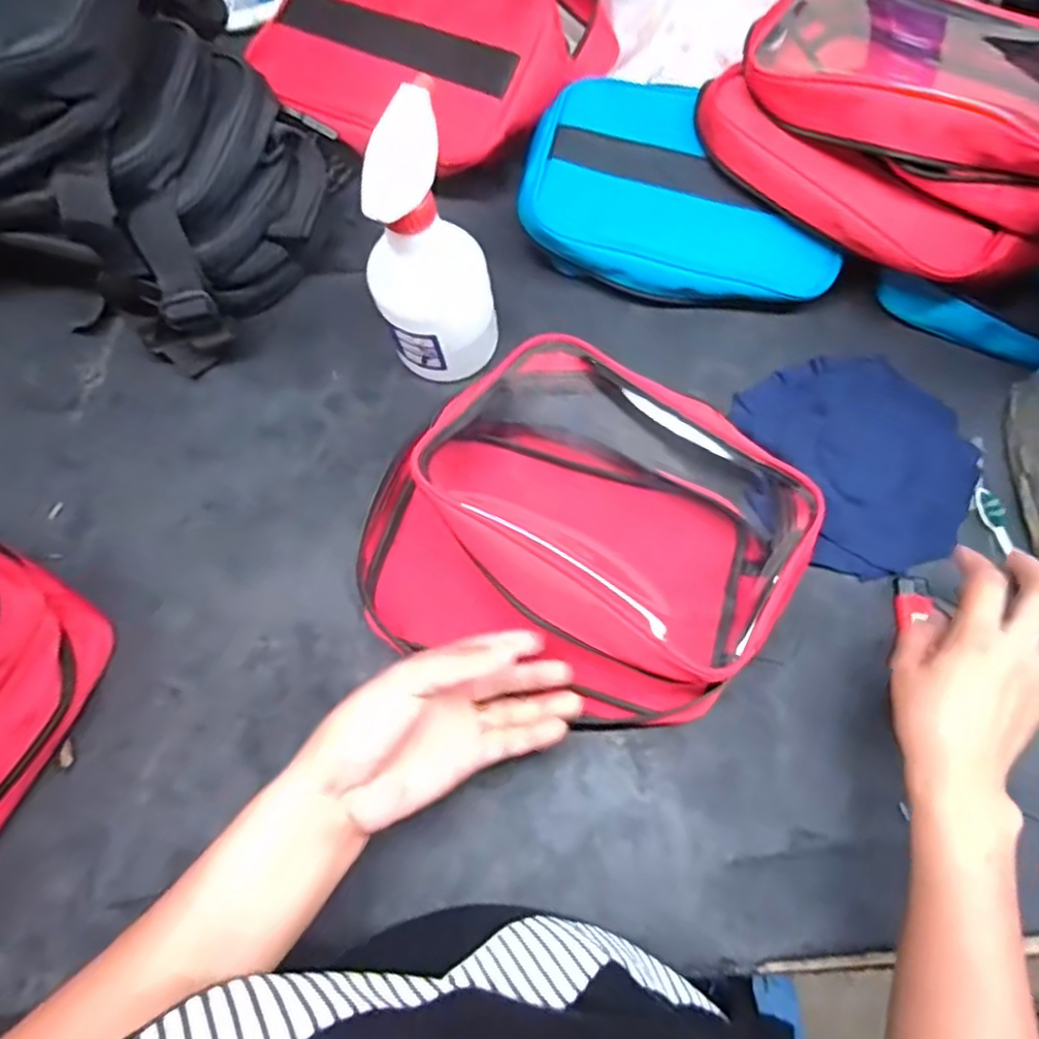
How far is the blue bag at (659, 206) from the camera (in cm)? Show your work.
Edge pixels: (517, 218), (841, 252)
True size ~ 26.3 cm
Apparent size = sqrt((841 - 517)**2 + (252 - 218)**2) = 326 px
Focal length ~ 670 px
Depth = focal length * true size / apparent size = 670 * 26.3 / 326 = 54.1 cm
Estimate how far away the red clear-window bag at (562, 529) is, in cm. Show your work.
Edge pixels: (402, 449), (767, 640)
True size ~ 27.2 cm
Apparent size = sqrt((767 - 402)**2 + (640 - 449)**2) = 412 px
Depth = focal length * true size / apparent size = 670 * 27.2 / 412 = 44.2 cm
